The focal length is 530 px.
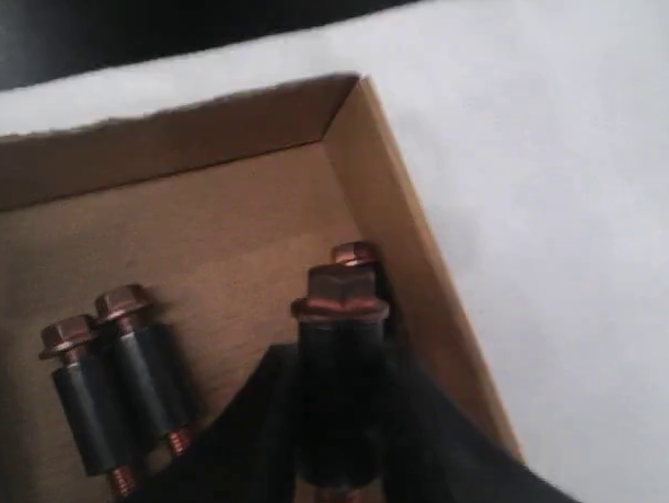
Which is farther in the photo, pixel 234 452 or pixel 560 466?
pixel 560 466

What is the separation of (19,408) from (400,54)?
20.4 cm

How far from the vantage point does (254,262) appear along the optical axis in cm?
20.4

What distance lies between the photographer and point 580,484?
217mm

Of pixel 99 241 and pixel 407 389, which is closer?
pixel 407 389

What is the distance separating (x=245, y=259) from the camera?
203 mm

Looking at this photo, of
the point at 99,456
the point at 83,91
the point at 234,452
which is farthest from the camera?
the point at 83,91

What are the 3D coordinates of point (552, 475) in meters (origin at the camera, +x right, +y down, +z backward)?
(0.085, 0.087, -0.216)

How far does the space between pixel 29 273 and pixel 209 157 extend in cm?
7.4

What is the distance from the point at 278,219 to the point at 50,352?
9.0 centimetres

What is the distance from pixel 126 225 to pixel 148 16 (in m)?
0.089

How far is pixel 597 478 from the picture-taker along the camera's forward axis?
0.219m

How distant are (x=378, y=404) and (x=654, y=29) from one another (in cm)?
28.4

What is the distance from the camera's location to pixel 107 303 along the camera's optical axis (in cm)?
18.0

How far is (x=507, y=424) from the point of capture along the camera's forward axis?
16.7 cm

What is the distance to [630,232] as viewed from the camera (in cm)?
25.1

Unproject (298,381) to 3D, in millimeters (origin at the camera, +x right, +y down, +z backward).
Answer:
(-7, 25, -103)

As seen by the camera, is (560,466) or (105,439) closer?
(105,439)

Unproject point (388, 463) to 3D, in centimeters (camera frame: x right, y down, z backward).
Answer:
(1.0, 4.0, -10.3)

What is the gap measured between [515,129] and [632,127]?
0.214ft

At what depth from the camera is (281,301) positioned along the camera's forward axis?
0.204 metres

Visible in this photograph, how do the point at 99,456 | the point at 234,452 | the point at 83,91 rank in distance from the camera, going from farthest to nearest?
the point at 83,91 > the point at 99,456 > the point at 234,452

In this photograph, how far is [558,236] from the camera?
24.1 cm
